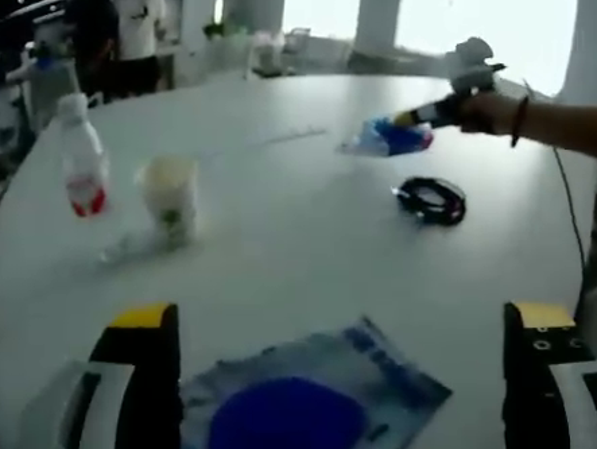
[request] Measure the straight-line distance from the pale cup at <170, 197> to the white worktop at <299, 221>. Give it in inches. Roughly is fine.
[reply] 6 inches.
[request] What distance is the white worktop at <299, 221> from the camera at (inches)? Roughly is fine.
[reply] 14 inches.
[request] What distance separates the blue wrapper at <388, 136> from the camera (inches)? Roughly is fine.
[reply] 16 inches.
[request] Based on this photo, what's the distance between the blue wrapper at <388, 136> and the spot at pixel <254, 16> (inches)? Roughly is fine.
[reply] 211 inches.
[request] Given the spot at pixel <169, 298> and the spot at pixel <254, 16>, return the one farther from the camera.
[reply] The spot at pixel <254, 16>.
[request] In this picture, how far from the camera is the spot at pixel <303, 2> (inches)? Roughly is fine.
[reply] 125 inches.
